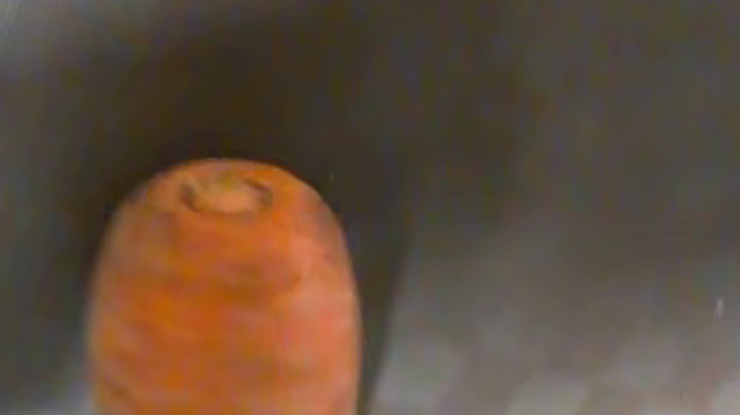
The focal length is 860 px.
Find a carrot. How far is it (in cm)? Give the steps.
Pixel: (224, 324)
Opposite edges: (98, 407), (352, 407)
Span in the image = 352 - 98 = 254 px
Physical span ≈ 2.9 cm
Depth = focal length · physical span / span in the image = 860 · 2.9 / 254 = 9.8 cm
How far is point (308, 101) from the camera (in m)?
0.098
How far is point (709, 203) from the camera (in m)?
0.123
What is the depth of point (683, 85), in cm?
11.1
